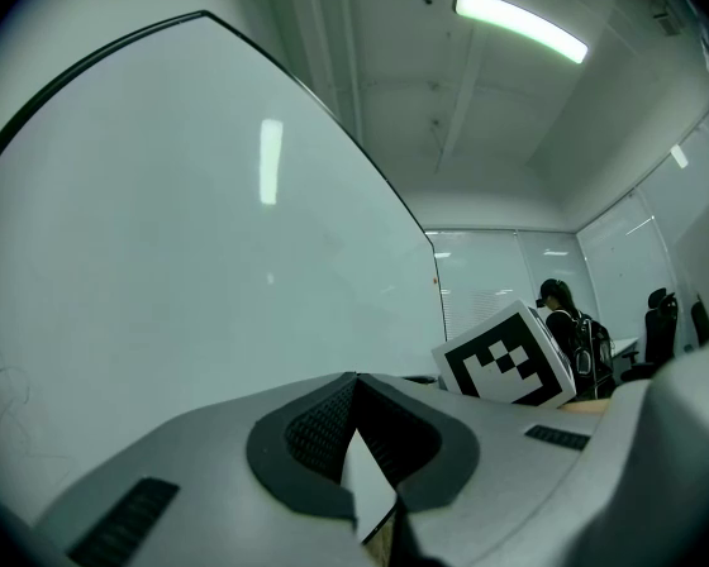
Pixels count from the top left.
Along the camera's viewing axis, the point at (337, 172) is 334 mm out.
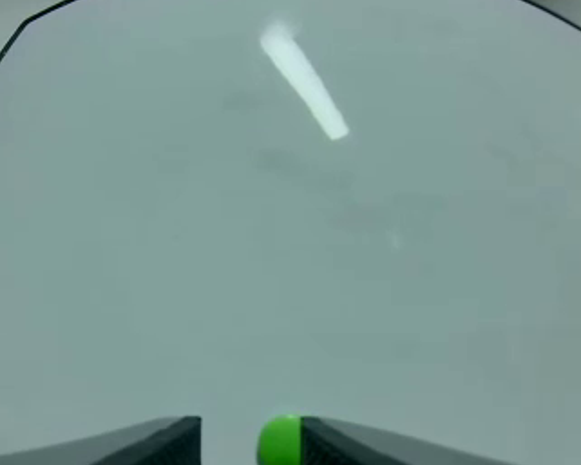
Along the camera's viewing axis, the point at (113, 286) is 138 mm out.
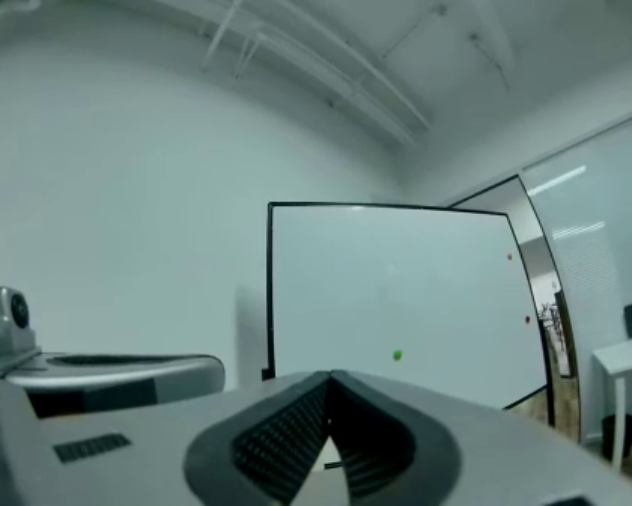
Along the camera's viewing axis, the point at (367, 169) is 2174 mm out.
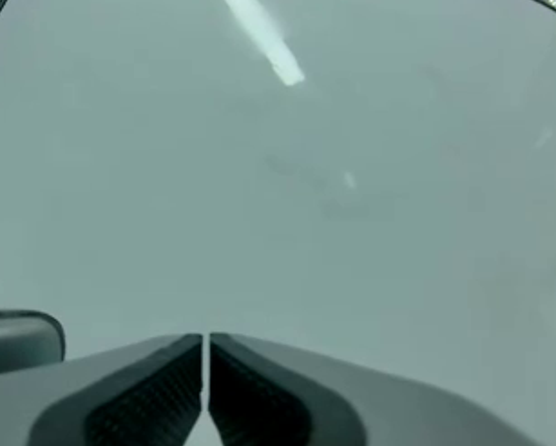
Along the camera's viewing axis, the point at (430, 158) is 248 mm out.
